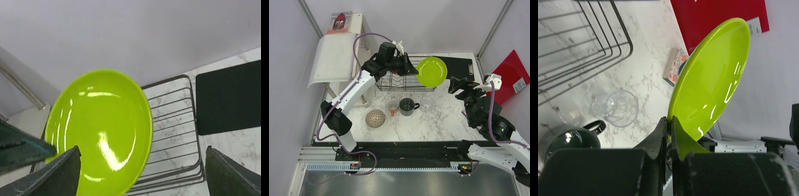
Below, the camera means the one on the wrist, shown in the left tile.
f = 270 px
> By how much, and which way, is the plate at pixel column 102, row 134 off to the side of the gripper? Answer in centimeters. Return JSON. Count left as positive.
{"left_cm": 4.7}
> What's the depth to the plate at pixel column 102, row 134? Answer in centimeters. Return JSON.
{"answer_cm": 30.9}
